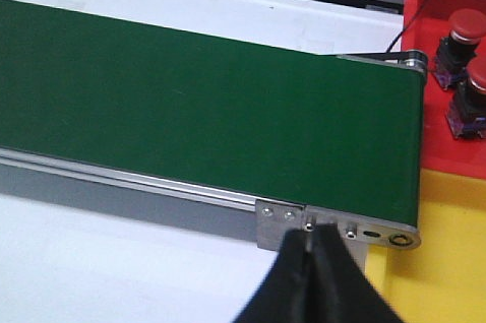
To grasp the red button at [469, 22], the gripper must open about 1.4 inches.
